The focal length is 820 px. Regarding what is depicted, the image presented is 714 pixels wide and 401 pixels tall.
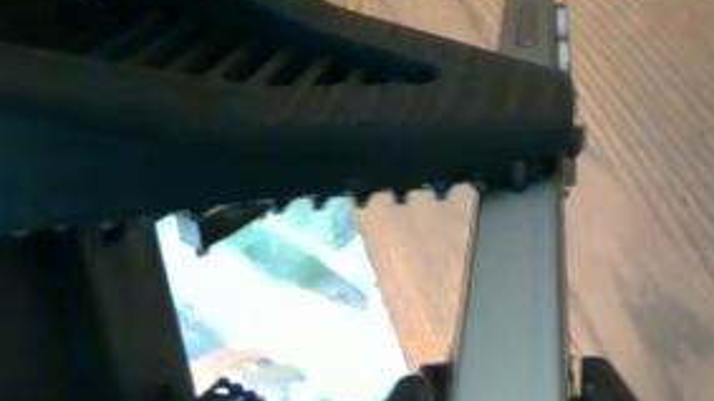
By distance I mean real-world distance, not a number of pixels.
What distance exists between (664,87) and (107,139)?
302 mm

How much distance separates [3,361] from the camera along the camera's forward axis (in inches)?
4.69

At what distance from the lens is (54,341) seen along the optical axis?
0.435 ft

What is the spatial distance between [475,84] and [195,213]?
31 millimetres

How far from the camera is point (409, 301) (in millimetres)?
610

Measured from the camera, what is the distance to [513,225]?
3.30 inches

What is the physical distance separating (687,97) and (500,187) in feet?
0.856

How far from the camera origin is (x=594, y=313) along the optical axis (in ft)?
1.244

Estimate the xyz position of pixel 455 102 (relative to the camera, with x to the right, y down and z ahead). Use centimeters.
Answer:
(1.0, -1.0, 8.2)

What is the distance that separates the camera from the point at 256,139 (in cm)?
7.4

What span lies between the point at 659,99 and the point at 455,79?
0.903 feet

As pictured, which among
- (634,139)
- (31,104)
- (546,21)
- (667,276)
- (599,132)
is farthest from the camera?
(599,132)

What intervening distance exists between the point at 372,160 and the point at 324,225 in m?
0.870

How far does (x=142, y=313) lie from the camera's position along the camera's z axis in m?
0.147

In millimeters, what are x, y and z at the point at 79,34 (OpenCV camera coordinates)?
(-33, -20, 103)

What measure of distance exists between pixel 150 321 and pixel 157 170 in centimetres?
8.2

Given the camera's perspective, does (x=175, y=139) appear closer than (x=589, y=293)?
Yes

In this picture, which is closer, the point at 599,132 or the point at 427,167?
the point at 427,167

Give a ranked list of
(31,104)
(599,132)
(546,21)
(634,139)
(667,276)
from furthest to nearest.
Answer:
(599,132) → (634,139) → (667,276) → (546,21) → (31,104)

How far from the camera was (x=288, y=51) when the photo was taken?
95 millimetres

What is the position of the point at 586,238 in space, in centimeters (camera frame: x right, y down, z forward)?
(11.0, 1.8, 38.5)

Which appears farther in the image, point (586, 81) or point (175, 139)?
point (586, 81)

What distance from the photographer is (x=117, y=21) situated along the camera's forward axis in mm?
107
